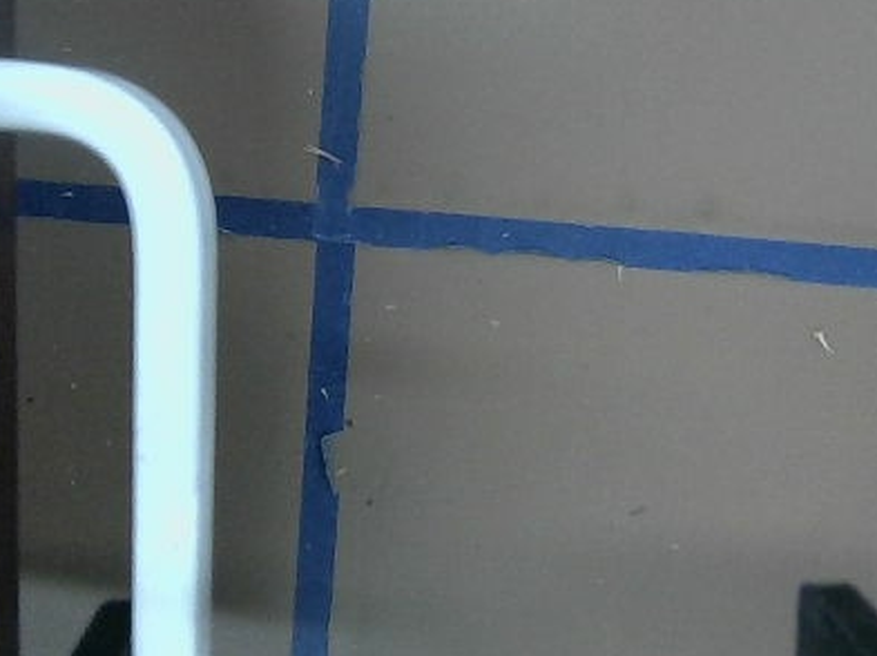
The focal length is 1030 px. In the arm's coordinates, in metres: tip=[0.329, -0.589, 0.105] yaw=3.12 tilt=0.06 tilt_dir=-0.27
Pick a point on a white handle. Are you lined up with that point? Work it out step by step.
White handle: at (175, 369)
Spot straight below the gripper: (470, 432)
Offset right in the picture ~ -0.039 m
Offset up in the picture ~ 0.044 m
Picture right, in the arm's axes = (cos(yaw), sin(yaw)) = (cos(3.12), sin(3.12)) = (-1.000, 0.022)
Picture up, in the arm's axes = (-sin(yaw), cos(yaw)) = (-0.022, -1.000)
Move = offset right * picture right + offset up * picture up = -0.039 * (-1.000, 0.022) + 0.044 * (-0.022, -1.000) = (0.038, -0.045) m
Target = tip + move = (0.329, -0.589) + (0.038, -0.045) = (0.367, -0.634) m
Distance to move = sqrt(0.038**2 + (-0.045)**2) = 0.059 m
Lined up (within 0.02 m)? 0.059 >= 0.02, so no
